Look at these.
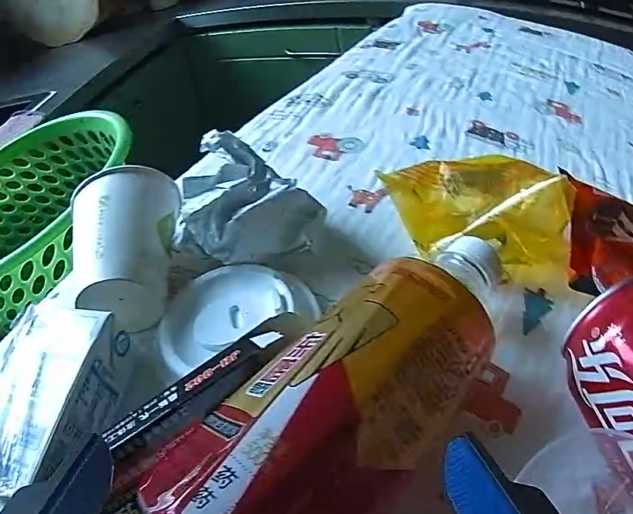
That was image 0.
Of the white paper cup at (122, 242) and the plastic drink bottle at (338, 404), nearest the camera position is the plastic drink bottle.
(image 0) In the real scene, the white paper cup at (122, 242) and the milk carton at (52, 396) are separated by 3.6 in, point to point.
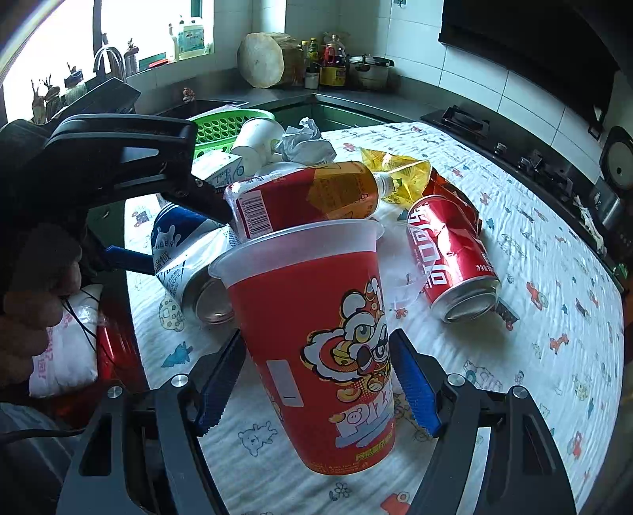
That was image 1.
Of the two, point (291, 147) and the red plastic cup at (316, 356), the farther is point (291, 147).
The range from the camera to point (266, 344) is 3.6 in.
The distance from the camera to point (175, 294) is 5.6 in.
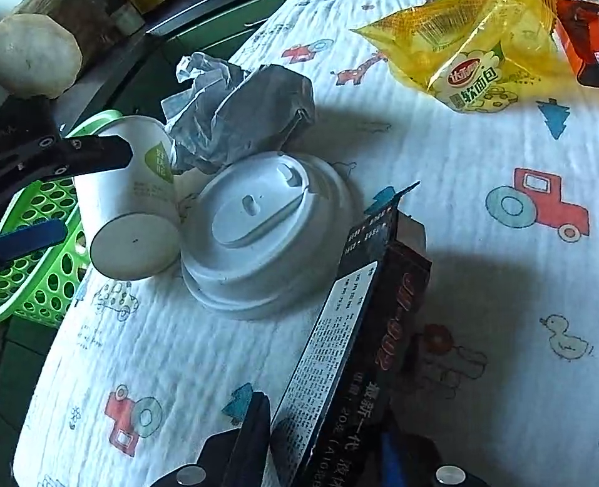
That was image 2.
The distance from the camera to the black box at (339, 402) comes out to 3.6 in.
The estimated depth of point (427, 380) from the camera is 4.9 in.
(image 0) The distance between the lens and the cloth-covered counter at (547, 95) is 15.4 in.
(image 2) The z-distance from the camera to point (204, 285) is 6.9 in.
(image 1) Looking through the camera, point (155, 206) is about 11.0 in away.
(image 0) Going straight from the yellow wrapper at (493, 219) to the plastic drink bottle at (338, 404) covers 5.4 in.
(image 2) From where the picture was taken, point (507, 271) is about 5.2 in away.
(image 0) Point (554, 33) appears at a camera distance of 20.0 in.
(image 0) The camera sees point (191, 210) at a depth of 9.7 in.
